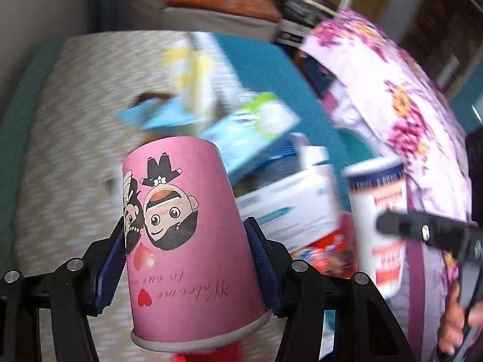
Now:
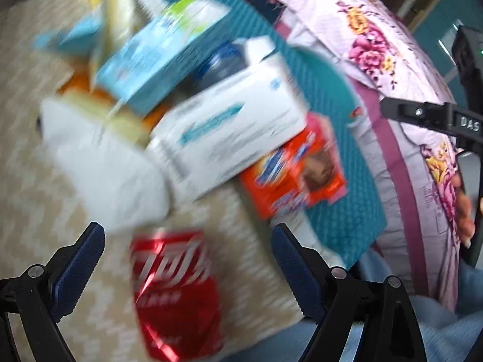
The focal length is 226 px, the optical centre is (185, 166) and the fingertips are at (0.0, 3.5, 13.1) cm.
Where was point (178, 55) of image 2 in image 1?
[249, 159]
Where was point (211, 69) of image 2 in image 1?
[270, 166]
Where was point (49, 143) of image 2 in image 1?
[119, 205]
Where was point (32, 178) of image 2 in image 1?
[95, 229]
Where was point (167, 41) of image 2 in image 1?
[241, 141]
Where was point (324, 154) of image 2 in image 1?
[345, 253]
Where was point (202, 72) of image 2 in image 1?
[263, 167]
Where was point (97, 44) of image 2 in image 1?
[180, 131]
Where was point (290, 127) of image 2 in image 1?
[323, 229]
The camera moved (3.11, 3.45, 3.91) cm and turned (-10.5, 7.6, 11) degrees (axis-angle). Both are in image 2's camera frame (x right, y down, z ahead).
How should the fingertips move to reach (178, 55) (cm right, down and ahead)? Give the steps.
Match in image 1: (249, 159)
Lens distortion: too large to triangulate
Depth by eye ≈ 16.0 cm
Right of the camera ≈ -0.6 cm
Down from the camera ≈ -8.6 cm
From the fingertips = (right, down, depth) − fingertips = (-0.6, -8.6, 16.0) − (0.0, 3.5, 13.1) = (-0.6, -12.1, 2.9) cm
Is that point where the fingertips would close? no
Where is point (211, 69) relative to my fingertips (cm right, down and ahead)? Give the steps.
Match in image 1: (270, 166)
Lens distortion: too large to triangulate
Depth by eye ≈ 20.0 cm
Right of the camera ≈ 2.4 cm
Down from the camera ≈ -9.2 cm
From the fingertips = (right, down, depth) − fingertips = (2.4, -9.2, 20.0) − (0.0, 3.5, 13.1) = (2.4, -12.7, 6.9) cm
Is that point where the fingertips would close? no
